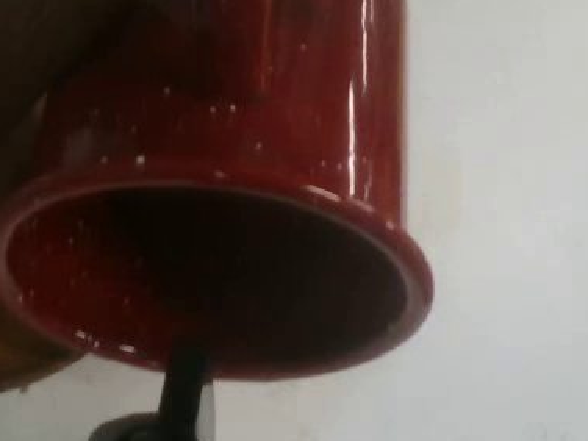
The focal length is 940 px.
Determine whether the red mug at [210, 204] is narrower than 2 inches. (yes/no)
No.
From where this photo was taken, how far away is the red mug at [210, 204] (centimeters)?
27.8 centimeters.
